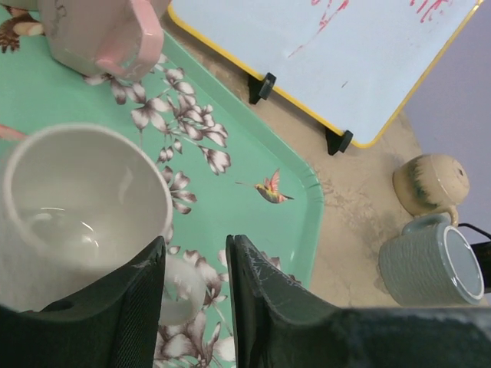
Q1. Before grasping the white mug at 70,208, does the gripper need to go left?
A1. yes

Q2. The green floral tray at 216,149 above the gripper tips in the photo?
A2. yes

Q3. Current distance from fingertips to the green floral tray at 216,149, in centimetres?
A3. 19.8 cm

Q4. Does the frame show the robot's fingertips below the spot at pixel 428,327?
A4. no

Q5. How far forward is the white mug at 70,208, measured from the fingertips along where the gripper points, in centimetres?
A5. 5.2 cm

